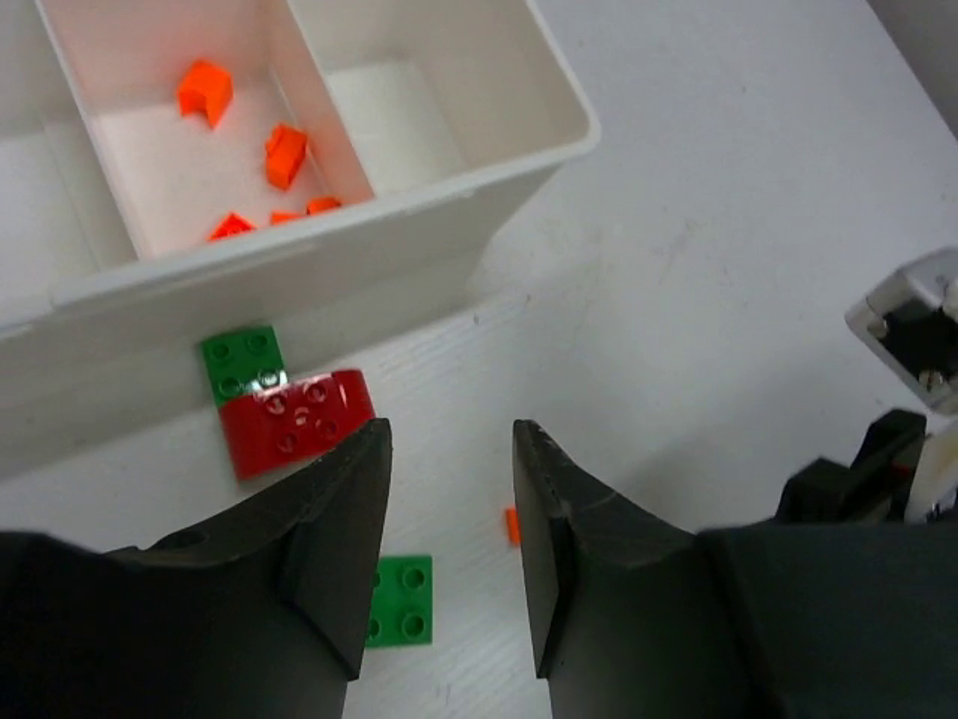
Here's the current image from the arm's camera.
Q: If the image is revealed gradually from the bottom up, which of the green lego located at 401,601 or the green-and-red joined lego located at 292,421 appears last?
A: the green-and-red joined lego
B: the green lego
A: A: the green-and-red joined lego
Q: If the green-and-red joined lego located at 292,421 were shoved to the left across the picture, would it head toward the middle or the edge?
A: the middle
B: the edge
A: B: the edge
